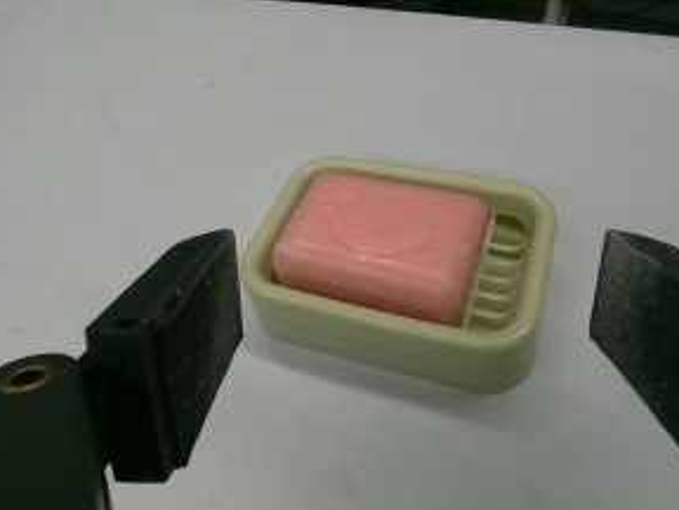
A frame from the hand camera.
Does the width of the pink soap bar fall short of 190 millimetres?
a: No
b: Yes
b

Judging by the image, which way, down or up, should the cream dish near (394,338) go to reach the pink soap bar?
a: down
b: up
b

